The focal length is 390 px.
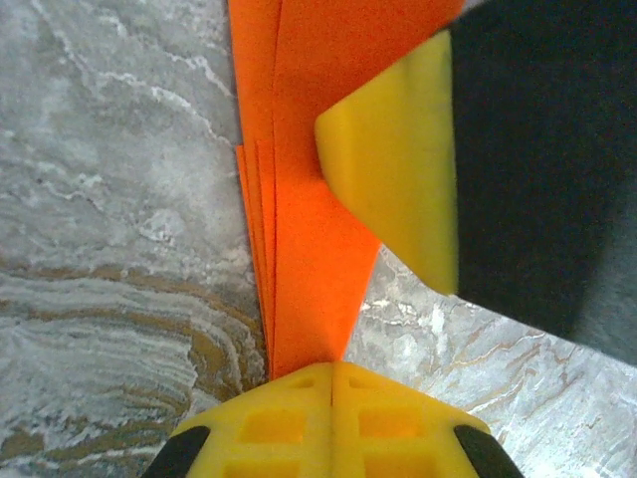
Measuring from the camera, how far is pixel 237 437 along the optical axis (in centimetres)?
6.1

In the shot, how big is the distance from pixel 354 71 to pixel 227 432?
0.238 ft

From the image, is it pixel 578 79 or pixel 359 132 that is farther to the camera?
pixel 359 132

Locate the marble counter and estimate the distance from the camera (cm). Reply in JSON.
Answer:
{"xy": [119, 199], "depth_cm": 6.5}

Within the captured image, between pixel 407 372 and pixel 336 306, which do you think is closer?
pixel 336 306

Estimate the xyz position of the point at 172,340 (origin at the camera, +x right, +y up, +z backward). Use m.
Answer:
(-0.028, -0.019, -0.073)

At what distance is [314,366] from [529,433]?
0.124 m

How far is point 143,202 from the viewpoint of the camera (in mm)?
67

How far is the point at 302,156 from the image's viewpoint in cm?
8.0

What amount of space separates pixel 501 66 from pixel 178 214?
55 mm

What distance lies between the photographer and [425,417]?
0.215 ft

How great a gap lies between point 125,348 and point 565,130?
74 millimetres

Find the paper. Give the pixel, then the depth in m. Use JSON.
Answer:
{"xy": [309, 249], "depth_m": 0.084}

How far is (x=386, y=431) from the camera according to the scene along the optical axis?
0.072 metres

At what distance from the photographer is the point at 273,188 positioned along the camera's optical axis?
7.9cm

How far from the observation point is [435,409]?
0.068 m

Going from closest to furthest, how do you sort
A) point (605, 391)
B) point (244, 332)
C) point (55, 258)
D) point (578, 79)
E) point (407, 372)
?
point (578, 79)
point (55, 258)
point (244, 332)
point (407, 372)
point (605, 391)

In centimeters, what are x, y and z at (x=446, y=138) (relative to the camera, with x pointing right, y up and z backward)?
(1.5, 1.3, -4.9)

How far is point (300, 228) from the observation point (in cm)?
8.2
